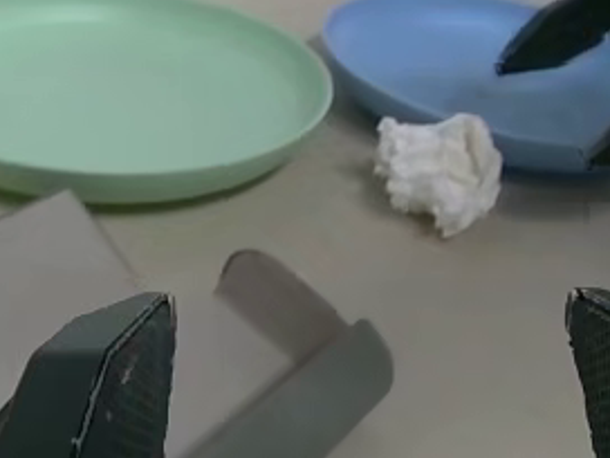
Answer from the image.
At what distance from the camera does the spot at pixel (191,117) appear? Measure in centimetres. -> 37.3 cm
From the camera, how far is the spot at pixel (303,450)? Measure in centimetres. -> 20.7 cm
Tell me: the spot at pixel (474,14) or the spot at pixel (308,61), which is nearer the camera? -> the spot at pixel (308,61)
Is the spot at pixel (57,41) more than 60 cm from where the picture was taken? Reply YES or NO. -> NO
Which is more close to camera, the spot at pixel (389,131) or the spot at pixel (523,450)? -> the spot at pixel (523,450)
